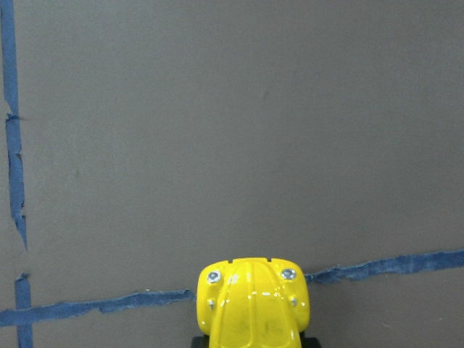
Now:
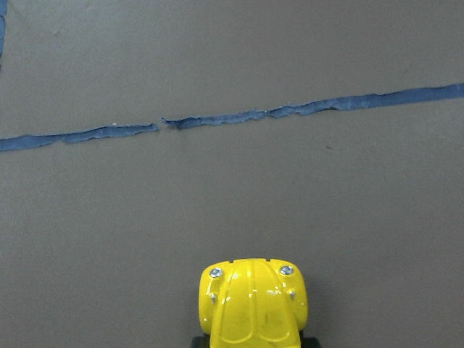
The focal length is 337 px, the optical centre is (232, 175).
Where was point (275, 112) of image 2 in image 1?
[322, 276]
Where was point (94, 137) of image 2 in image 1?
[129, 307]
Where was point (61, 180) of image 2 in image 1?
out of view
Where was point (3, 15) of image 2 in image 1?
[20, 154]
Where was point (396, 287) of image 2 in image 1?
out of view
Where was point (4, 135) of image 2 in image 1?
[40, 303]
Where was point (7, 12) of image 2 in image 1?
[23, 150]
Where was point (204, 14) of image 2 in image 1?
[234, 145]
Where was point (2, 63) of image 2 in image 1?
[26, 216]
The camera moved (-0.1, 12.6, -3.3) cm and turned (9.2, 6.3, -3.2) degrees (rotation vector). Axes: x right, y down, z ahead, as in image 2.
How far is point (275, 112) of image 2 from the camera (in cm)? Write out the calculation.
Match in image 1: (322, 276)
Lens distortion: small
Without the rotation = (322, 276) rotated by (-9.2, -6.3, 3.2) degrees = (280, 340)
Shift in y = 340 - 112 = 228 px
Pixels from centre = 340 - 175 = 165 px
Depth = (focal length * move down - pixels from centre * move ahead) / shift = (337 * 12.6 - 165 * (-3.3)) / 228 = (4246.2 - (-544.5)) / 228 = 4790.7 / 228 = 21.0 cm
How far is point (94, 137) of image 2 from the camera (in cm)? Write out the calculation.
Match in image 1: (129, 307)
Lens distortion: small
Without the rotation = (129, 307) rotated by (-9.2, -6.3, 3.2) degrees = (66, 374)
Shift in y = 374 - 137 = 237 px
Pixels from centre = 374 - 175 = 199 px
Depth = (focal length * move down - pixels from centre * move ahead) / shift = (337 * 12.6 - 199 * (-3.3)) / 237 = (4246.2 - (-656.7)) / 237 = 4902.9 / 237 = 20.7 cm
